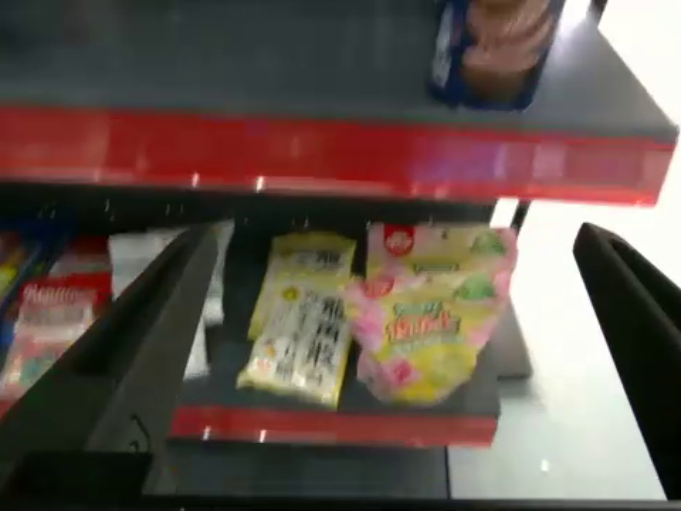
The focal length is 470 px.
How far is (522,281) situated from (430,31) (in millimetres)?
1190

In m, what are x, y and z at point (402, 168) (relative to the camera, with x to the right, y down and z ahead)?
(0.036, -0.050, 0.270)

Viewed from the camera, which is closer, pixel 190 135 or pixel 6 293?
pixel 190 135

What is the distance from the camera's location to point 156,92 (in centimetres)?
28.0

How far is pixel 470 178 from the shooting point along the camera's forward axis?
0.891 ft

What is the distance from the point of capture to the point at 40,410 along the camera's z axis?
7.3 cm

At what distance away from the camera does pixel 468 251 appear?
517mm

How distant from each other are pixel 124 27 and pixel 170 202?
1.448 feet

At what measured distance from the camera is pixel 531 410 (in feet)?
3.86

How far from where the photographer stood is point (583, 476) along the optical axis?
1086mm

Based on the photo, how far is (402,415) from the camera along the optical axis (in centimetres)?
59.3

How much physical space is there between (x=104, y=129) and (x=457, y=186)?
206 mm

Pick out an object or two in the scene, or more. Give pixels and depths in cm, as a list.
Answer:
- packets (437,305): 50.2 cm

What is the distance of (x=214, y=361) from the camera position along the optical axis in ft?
2.07

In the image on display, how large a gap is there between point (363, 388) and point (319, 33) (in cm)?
43.0

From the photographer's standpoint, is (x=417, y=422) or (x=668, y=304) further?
(x=417, y=422)

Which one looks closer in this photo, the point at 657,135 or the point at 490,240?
the point at 657,135

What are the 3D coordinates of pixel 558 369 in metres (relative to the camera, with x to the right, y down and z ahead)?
(0.585, 0.307, 1.236)
